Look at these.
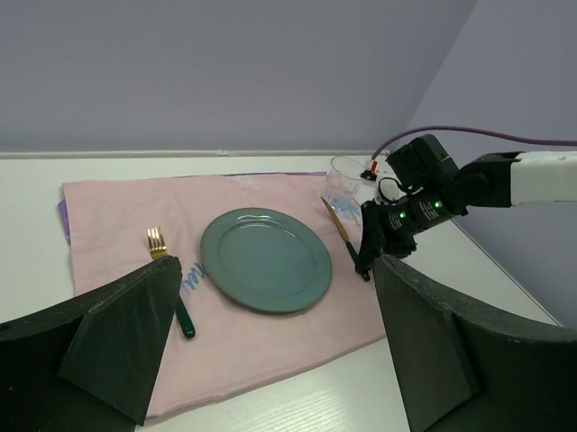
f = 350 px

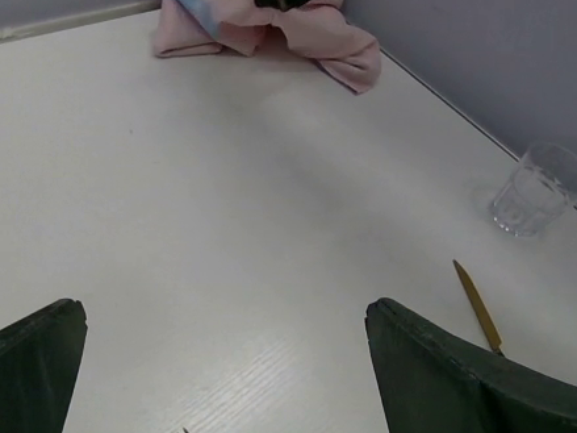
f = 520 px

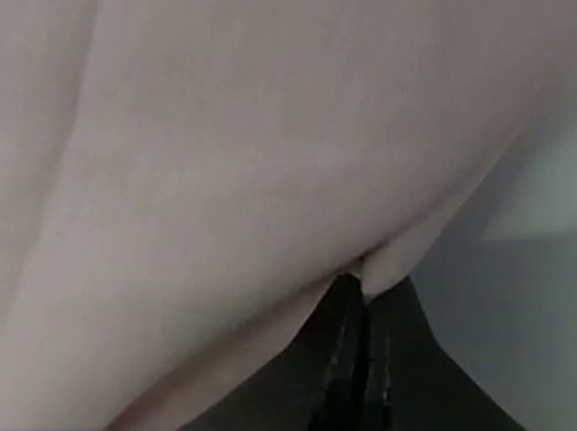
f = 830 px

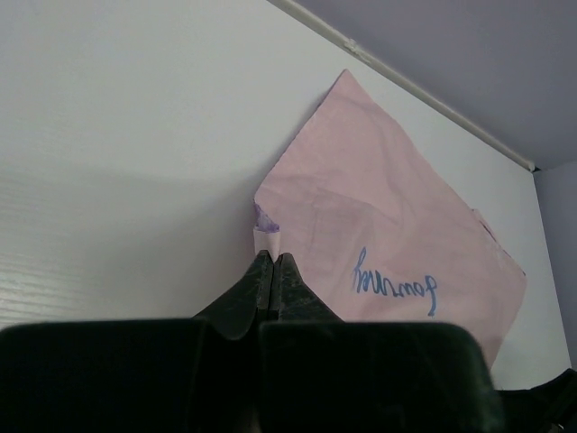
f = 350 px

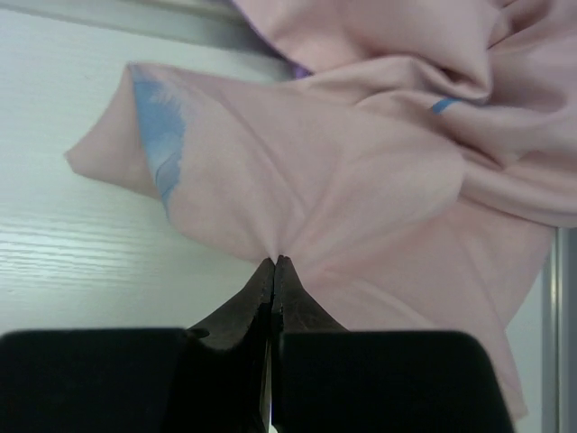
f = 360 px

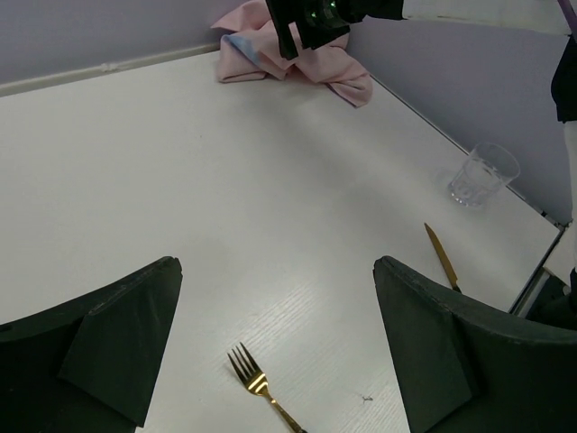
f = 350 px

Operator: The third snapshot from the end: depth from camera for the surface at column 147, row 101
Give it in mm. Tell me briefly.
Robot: Roughly 279 mm from the viewpoint.
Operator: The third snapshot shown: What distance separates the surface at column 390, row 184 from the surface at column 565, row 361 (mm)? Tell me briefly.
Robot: About 45 mm, straight-line.
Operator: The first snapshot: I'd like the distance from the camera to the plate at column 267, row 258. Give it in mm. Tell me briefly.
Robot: 587 mm, roughly.
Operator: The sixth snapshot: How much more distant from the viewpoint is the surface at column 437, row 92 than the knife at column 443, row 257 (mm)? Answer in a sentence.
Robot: The surface at column 437, row 92 is 229 mm farther back.
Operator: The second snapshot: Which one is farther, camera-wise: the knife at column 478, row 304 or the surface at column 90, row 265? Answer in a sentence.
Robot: The knife at column 478, row 304 is the more distant one.
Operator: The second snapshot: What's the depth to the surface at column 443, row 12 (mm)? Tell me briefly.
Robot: Roughly 813 mm.
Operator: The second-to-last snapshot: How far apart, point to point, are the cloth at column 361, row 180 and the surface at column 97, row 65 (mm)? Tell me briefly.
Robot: Around 182 mm.
